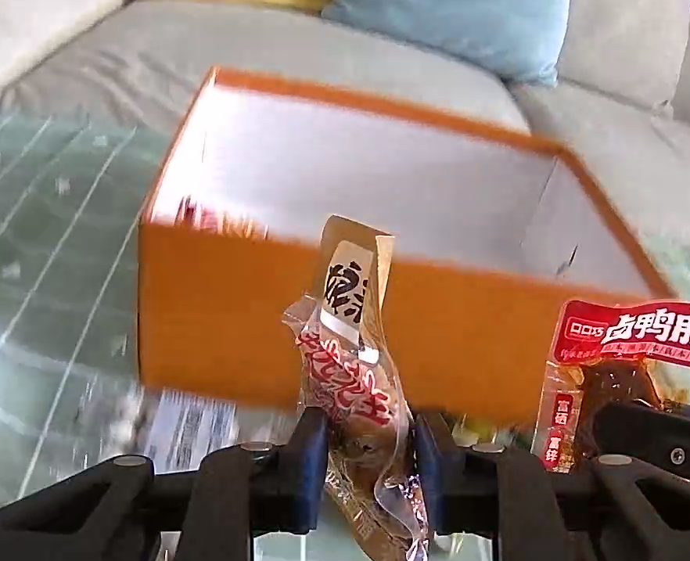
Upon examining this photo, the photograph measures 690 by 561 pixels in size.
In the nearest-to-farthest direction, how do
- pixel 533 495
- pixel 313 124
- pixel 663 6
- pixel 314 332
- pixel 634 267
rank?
pixel 533 495 < pixel 314 332 < pixel 634 267 < pixel 313 124 < pixel 663 6

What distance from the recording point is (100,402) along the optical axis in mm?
296

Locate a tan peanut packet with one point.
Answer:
[349,379]

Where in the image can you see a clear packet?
(186, 427)

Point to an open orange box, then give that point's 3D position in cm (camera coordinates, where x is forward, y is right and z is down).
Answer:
(246,317), at (27.4, -4.7, 1.7)

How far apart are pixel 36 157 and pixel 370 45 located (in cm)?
60.5

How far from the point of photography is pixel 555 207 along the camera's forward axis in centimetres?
45.5

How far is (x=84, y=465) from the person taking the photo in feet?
0.86

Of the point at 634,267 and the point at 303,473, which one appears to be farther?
the point at 634,267

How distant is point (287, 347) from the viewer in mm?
287

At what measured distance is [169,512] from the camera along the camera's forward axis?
0.09 m

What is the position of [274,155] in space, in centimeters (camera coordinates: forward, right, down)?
(44.7, -5.6, -9.7)

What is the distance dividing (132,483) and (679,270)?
645mm

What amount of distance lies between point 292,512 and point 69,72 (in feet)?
2.27

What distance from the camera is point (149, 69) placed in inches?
25.62

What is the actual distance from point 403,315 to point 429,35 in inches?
32.00

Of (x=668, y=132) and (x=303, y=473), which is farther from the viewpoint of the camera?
(x=668, y=132)

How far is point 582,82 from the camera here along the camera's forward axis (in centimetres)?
106.0

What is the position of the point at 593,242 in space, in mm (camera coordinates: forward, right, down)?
(396, 179, -28)

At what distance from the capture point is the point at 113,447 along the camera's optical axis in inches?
10.32
